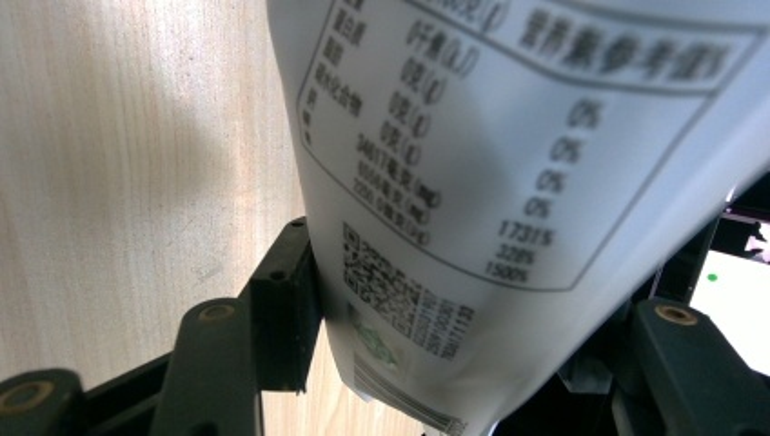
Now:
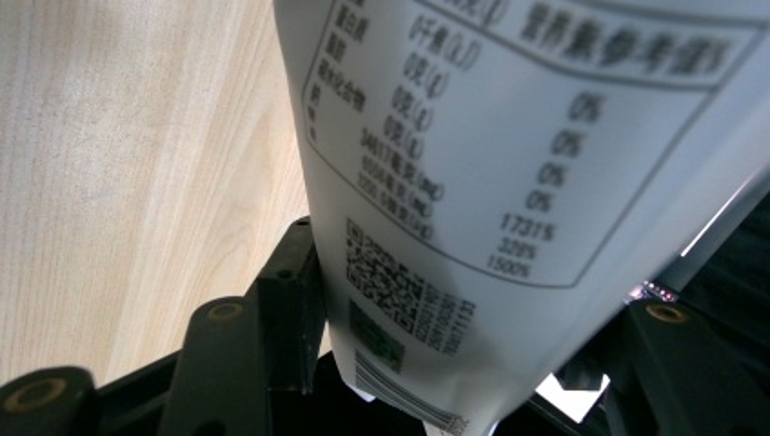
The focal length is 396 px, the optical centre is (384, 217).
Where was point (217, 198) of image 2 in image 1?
hidden
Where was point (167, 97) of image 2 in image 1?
[249, 162]
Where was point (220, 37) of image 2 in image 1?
[281, 92]
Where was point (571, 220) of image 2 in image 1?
moved
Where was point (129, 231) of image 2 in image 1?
hidden
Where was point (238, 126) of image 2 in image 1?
hidden
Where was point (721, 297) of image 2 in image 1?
out of view
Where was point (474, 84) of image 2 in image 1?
moved
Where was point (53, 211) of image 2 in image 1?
[178, 298]
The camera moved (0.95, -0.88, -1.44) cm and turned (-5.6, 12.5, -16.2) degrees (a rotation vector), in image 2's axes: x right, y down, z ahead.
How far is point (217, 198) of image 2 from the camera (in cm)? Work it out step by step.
Match in image 1: hidden, so can't triangulate
Depth ≈ 21.7 cm
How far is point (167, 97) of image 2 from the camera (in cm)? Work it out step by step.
Match in image 1: (249, 162)
Lens distortion: small
Corrected for the turn = (249, 162) rotated by (5.6, -12.5, 16.2) degrees = (170, 61)
Parallax in y = 61 - 97 = -36 px
Pixels from centre = 61 - 217 = -156 px
Depth = (focal length × move down - pixels from centre × move ahead) / parallax = (396 × (-0.88) - (-156) × (-1.44)) / (-36) = (-348.48 - 224.64) / (-36) = -573.12 / (-36) = 15.9 cm
